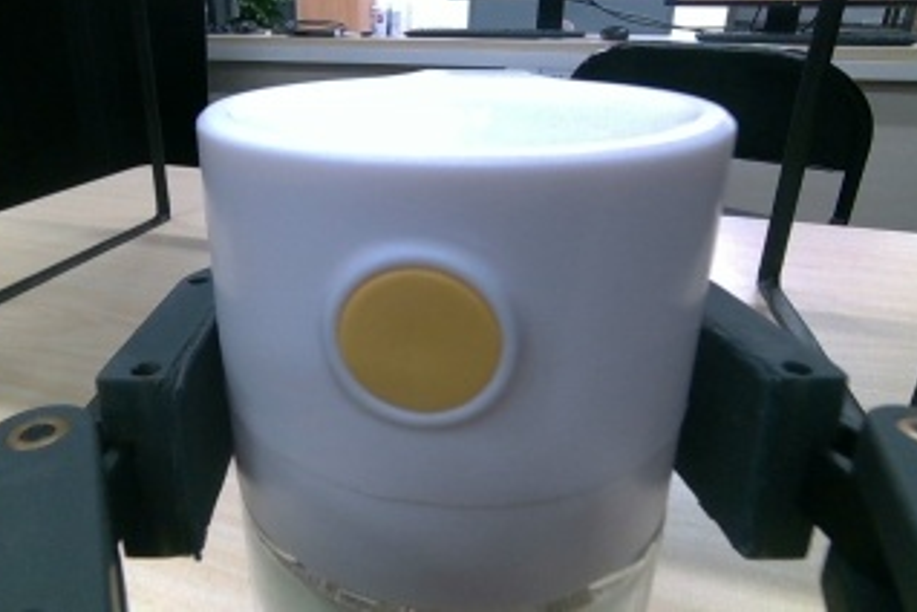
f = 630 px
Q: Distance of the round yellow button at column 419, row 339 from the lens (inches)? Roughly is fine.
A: 2 inches
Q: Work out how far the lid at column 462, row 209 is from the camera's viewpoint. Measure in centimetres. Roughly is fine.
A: 5 centimetres
